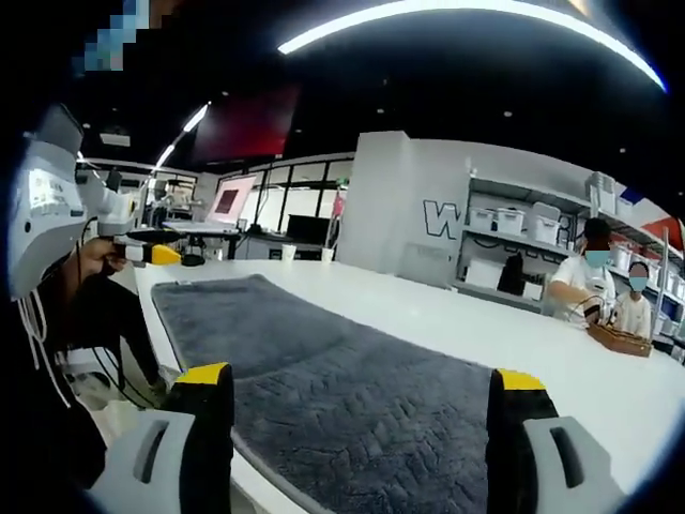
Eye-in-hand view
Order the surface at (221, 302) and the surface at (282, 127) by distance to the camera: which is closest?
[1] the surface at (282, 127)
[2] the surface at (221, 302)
[2] the surface at (221, 302)

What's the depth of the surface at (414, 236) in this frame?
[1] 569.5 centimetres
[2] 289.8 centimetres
[2] 289.8 centimetres

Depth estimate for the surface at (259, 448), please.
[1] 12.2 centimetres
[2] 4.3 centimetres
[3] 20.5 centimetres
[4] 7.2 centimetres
[1] 12.2 centimetres

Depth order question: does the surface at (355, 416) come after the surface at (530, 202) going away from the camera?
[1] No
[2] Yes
[1] No

